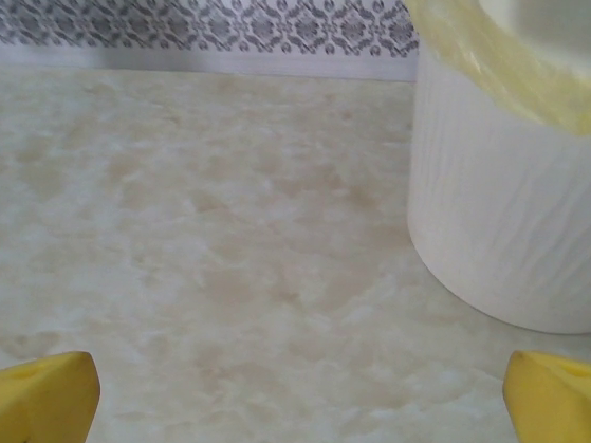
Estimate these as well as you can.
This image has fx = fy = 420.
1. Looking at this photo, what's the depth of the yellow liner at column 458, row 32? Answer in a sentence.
Looking through the camera, the yellow liner at column 458, row 32 is about 16.9 centimetres away.
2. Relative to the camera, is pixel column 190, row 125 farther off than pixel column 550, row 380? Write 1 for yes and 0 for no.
1
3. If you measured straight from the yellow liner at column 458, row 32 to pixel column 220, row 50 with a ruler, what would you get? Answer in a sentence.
Between the yellow liner at column 458, row 32 and pixel column 220, row 50, the distance is 47.3 centimetres.
